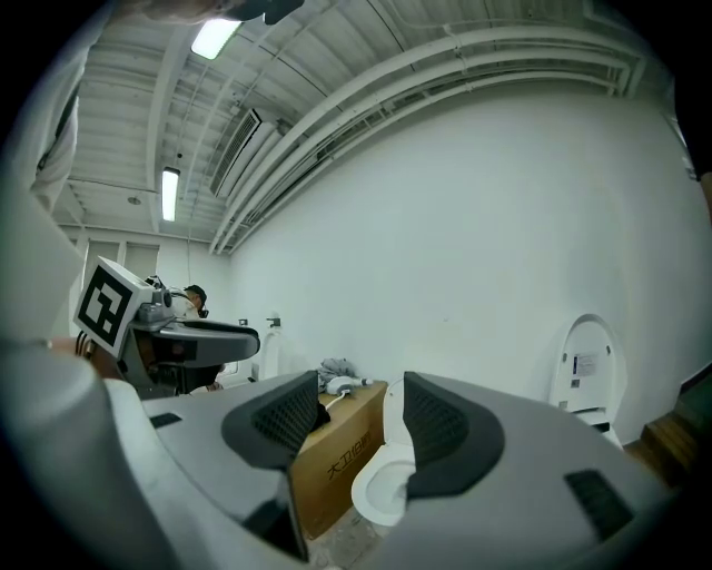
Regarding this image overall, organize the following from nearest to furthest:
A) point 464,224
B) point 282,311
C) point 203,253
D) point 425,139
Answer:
1. point 464,224
2. point 425,139
3. point 282,311
4. point 203,253

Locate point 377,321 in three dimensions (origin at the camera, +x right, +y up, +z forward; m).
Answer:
(0.128, -0.220, 1.088)

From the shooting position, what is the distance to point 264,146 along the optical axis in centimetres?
113.2

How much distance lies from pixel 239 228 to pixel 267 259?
1266mm

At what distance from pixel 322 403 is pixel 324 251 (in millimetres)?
1128

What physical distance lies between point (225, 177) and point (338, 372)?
86.59 inches

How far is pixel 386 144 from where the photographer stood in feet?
3.616

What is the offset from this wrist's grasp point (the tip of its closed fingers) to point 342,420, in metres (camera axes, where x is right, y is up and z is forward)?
(-0.068, -0.563, 0.555)

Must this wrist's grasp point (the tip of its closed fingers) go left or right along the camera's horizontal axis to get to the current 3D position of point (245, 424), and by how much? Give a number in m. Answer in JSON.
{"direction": "left", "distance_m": 0.036}

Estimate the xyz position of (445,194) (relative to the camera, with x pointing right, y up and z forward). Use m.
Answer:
(0.524, 0.562, 0.865)

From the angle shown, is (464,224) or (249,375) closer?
(464,224)

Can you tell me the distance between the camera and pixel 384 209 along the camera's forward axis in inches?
43.24

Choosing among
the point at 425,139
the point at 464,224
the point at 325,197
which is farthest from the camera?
the point at 325,197

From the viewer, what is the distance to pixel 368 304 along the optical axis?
1133 mm

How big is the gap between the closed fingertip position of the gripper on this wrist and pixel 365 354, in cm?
110.2

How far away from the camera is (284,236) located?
1.804 meters

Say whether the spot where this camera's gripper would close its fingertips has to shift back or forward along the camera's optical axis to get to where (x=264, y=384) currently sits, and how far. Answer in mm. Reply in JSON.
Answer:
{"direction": "back", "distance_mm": 27}

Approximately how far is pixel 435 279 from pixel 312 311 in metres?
1.048

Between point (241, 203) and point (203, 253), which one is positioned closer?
point (241, 203)

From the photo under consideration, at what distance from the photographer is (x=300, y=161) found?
4.528ft

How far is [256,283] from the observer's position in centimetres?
216.9

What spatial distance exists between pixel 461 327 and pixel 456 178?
2.867 feet

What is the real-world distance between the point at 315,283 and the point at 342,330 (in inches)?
18.95

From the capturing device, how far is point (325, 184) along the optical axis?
1464 mm

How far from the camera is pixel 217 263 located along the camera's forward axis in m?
2.799

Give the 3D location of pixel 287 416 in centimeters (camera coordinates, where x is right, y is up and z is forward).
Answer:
(-3.9, -7.1, 7.5)

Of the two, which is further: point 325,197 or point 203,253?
point 203,253
